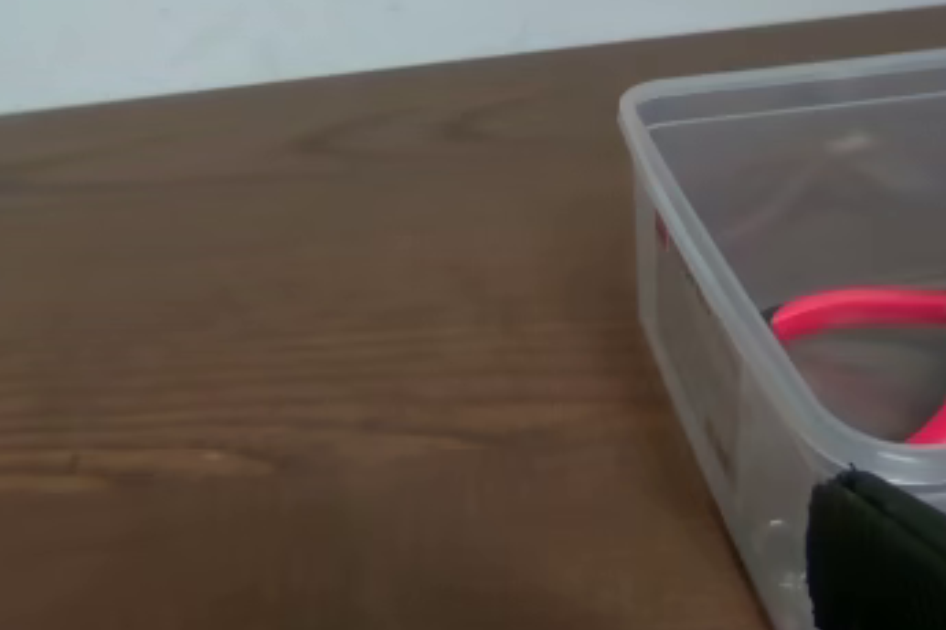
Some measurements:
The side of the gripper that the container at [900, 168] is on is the right.
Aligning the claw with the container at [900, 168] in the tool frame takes 20.2 cm to the right and 6.8 cm down.
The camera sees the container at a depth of 34.3 cm.
